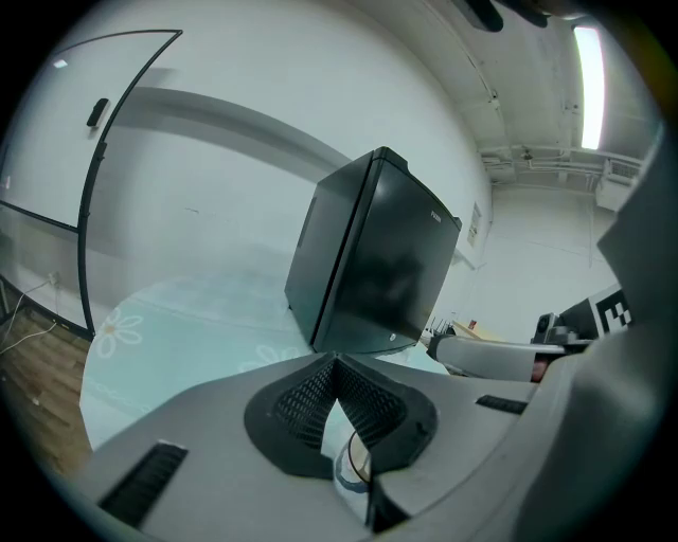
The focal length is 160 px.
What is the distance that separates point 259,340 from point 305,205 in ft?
2.37

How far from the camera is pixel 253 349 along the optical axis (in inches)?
11.87

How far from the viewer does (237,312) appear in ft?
1.32

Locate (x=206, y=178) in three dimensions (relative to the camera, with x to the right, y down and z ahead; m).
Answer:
(-0.638, -0.443, 0.569)

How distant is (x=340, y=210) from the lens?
0.34 meters

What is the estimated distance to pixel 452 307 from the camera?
2.07 meters

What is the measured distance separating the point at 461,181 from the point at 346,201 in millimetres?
1833

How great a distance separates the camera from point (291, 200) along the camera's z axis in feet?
2.60

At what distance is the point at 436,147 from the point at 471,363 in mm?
1649

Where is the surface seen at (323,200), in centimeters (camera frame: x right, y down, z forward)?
(-4.7, -20.5, 44.4)

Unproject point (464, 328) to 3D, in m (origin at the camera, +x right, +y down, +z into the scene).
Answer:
(1.135, 0.530, 1.193)

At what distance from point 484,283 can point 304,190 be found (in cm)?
280.3

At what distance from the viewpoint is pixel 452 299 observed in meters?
2.00

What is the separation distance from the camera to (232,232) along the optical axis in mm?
696

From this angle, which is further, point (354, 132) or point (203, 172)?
point (354, 132)

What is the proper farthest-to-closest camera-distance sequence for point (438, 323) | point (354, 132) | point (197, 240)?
point (438, 323)
point (354, 132)
point (197, 240)

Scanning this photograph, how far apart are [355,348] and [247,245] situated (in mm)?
712

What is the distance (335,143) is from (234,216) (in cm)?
61.9

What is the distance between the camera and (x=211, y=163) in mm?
558

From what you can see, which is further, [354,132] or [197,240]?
[354,132]

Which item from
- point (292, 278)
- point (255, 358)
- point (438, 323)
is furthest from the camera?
point (438, 323)

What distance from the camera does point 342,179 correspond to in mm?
371
